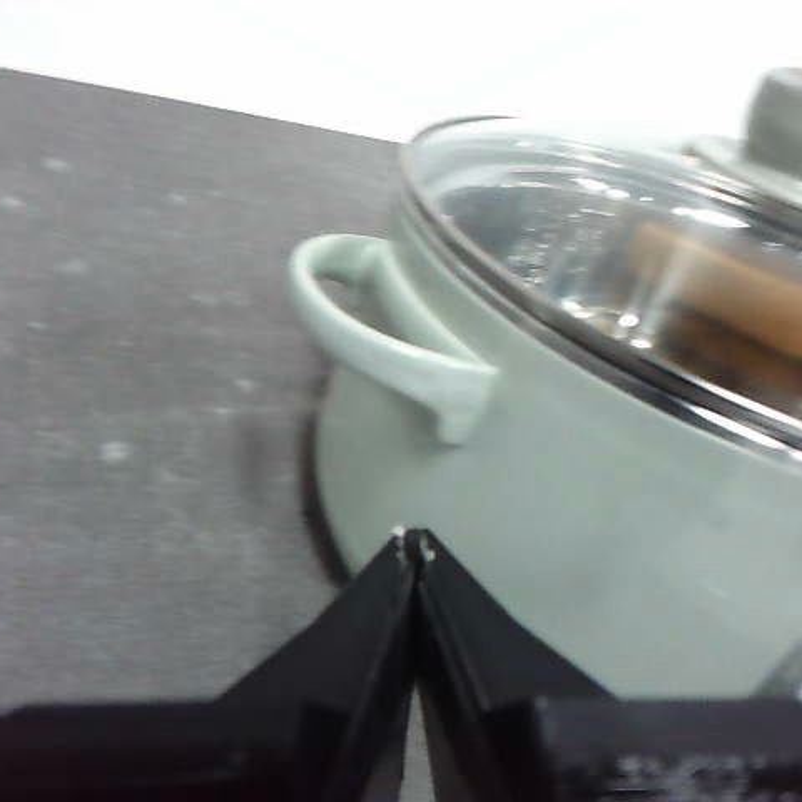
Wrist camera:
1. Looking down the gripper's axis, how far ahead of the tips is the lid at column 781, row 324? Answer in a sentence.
Along the gripper's pointing direction, the lid at column 781, row 324 lies ahead of the fingertips by 0.187 meters.
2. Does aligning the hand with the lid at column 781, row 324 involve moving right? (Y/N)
Y
